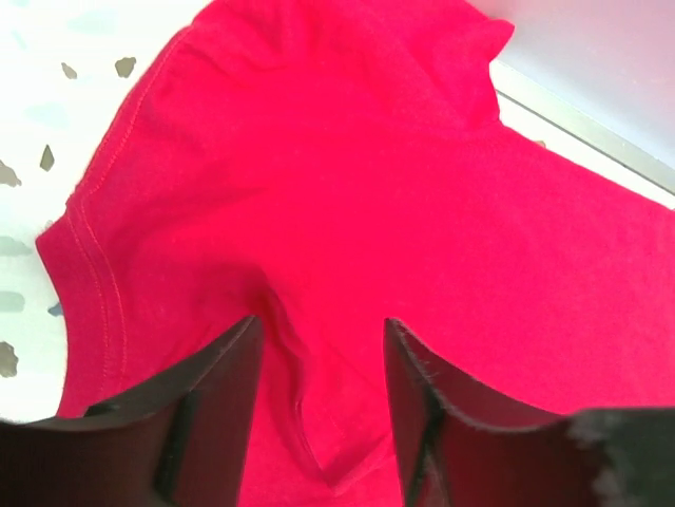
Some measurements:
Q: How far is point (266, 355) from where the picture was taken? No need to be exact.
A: about 24 centimeters
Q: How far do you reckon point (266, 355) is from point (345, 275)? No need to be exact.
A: about 7 centimeters
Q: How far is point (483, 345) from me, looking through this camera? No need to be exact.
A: about 31 centimeters
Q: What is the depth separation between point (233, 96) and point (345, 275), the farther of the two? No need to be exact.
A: about 3 centimeters
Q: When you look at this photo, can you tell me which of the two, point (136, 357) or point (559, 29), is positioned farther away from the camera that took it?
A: point (559, 29)
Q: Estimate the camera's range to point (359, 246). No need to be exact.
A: about 26 centimeters
